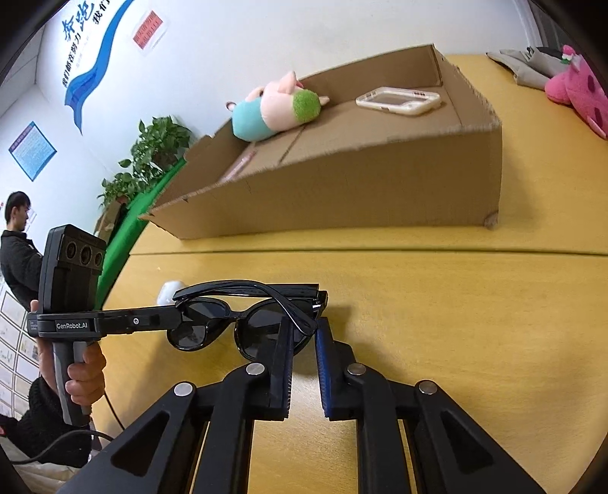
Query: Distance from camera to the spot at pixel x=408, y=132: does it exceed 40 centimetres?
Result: no
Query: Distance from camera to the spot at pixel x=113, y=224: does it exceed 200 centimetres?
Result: no
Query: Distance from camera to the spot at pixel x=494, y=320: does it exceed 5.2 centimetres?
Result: yes
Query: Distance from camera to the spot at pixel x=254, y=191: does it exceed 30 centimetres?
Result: no
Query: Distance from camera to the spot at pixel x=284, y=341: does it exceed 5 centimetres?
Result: yes
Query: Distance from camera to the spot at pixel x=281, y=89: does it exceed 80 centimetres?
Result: no
